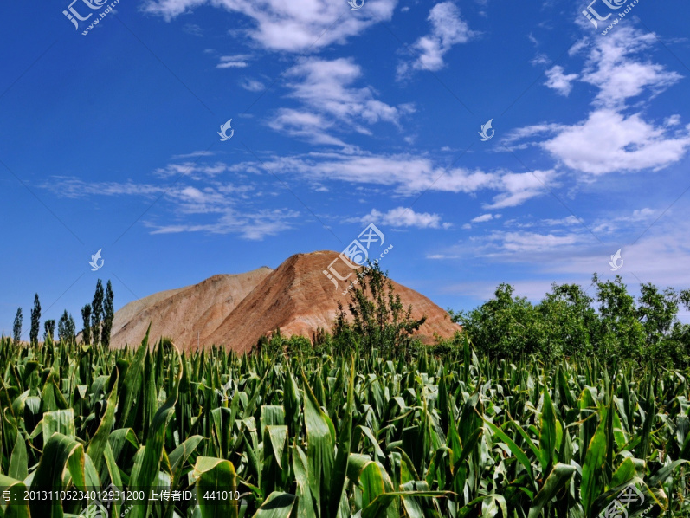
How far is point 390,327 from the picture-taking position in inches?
617

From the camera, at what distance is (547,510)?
75.1 inches

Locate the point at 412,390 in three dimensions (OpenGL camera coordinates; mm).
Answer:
(425, -828, -3001)

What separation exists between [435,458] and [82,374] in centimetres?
271

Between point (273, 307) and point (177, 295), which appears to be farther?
point (177, 295)

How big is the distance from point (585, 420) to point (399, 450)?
2.80ft

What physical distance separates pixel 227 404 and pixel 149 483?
1.33 meters

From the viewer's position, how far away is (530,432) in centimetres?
272

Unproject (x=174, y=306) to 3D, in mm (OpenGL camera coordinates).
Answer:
(-27294, -7619, -77365)

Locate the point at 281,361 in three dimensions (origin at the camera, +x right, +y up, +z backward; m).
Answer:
(-0.67, -1.09, -5.09)

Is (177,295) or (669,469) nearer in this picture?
(669,469)

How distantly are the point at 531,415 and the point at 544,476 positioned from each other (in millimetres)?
993

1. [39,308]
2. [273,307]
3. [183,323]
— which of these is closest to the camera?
[39,308]

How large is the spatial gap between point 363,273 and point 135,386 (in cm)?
1549

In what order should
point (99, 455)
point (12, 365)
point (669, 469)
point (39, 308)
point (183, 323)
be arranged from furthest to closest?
point (183, 323), point (39, 308), point (12, 365), point (669, 469), point (99, 455)

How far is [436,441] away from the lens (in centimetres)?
211

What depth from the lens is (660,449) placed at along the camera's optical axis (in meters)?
2.95

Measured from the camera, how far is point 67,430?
6.17 ft

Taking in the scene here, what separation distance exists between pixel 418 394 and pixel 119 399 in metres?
1.70

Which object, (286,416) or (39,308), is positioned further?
(39,308)

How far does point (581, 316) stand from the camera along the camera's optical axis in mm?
18325

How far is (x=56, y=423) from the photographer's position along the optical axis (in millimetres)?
1877

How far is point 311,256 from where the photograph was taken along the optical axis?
67.9m
